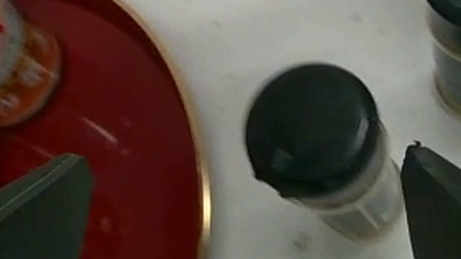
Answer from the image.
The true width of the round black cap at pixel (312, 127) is 39 mm.
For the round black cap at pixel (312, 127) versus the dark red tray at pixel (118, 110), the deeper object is the dark red tray.
